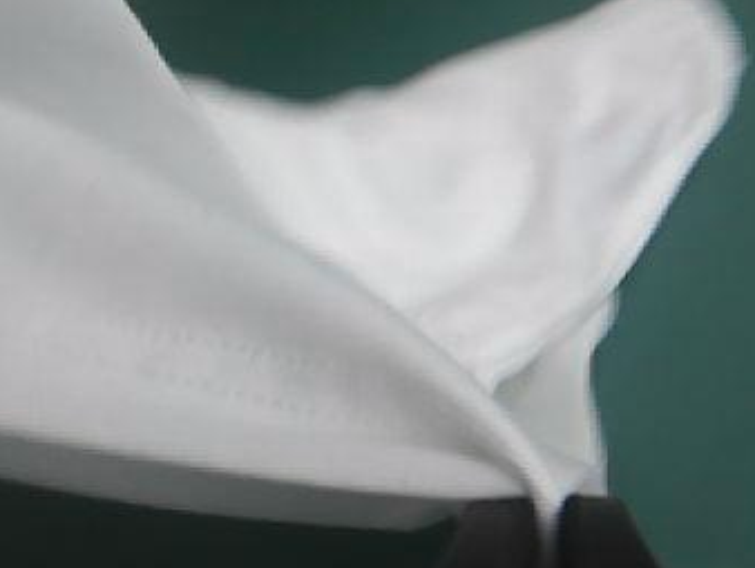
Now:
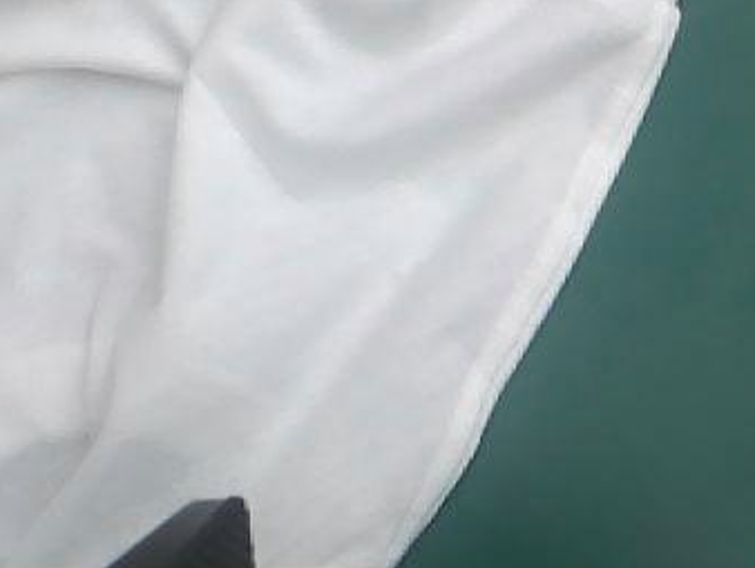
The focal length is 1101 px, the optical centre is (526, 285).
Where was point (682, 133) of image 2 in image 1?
out of view
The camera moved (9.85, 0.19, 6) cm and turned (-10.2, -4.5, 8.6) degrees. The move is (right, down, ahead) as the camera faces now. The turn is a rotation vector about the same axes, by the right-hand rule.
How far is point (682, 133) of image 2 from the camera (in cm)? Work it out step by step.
In image 1: out of view, so can't triangulate
Depth ≈ 32.3 cm
